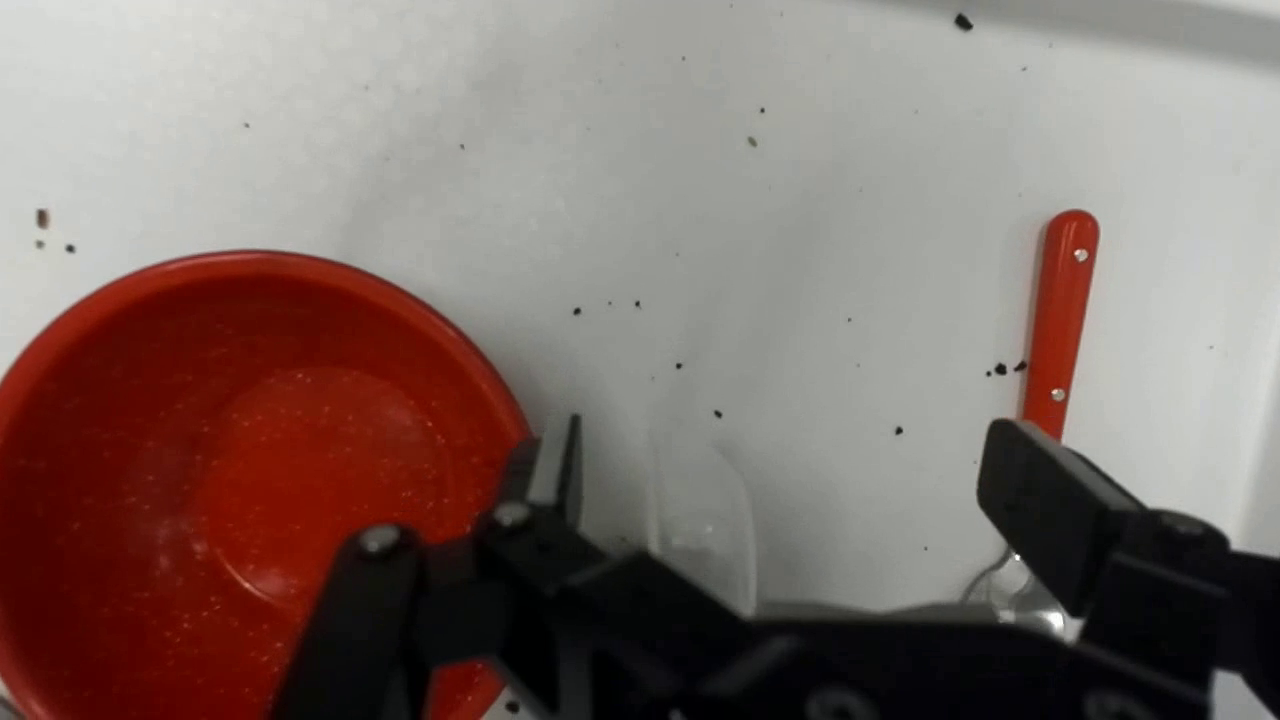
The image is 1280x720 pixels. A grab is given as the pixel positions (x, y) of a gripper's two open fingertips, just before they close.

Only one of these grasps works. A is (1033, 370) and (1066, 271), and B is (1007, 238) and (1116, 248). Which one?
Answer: B

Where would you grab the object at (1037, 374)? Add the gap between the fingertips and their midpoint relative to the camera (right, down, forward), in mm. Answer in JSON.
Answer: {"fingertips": [[1000, 315], [1099, 326]], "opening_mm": 38, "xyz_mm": [150, -14, 268]}

